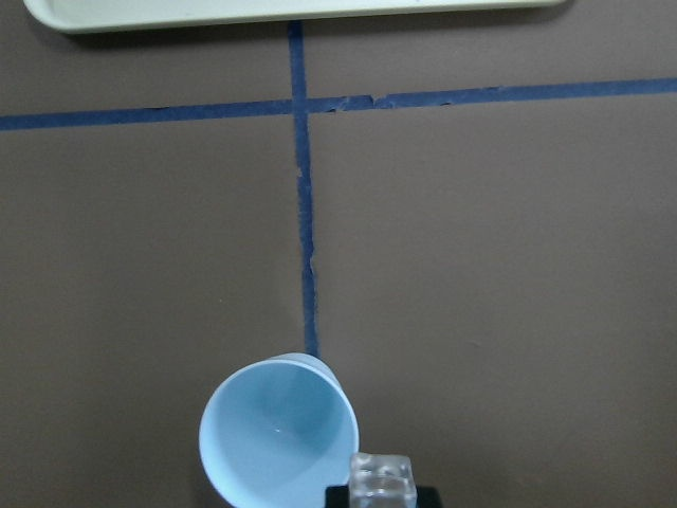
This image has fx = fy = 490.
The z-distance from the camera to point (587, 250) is 12.6 inches.
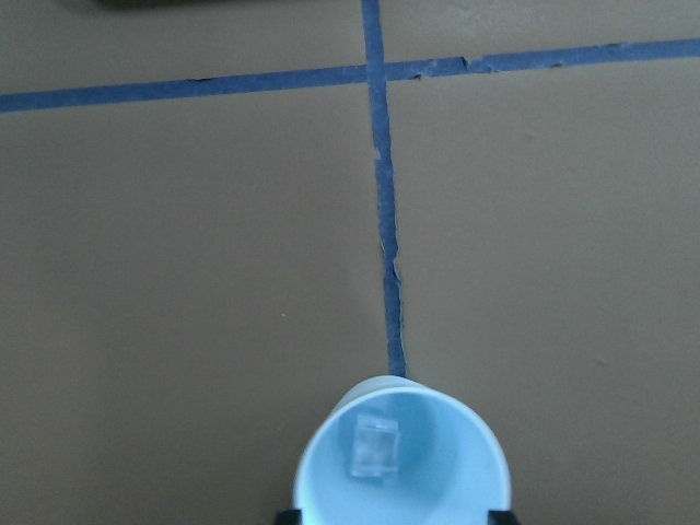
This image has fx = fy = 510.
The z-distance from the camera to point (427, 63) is 10.8 inches.
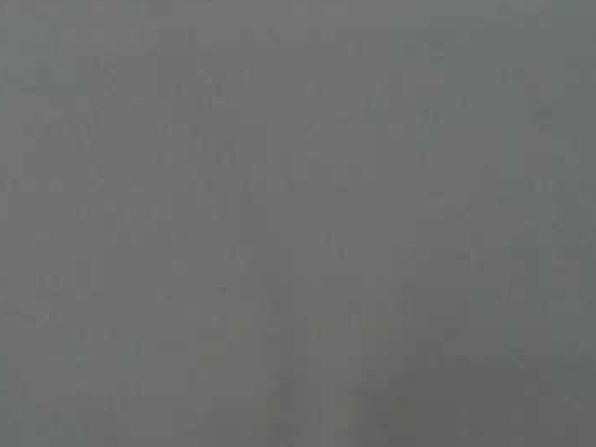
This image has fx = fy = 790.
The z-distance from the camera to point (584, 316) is 6.8 inches.
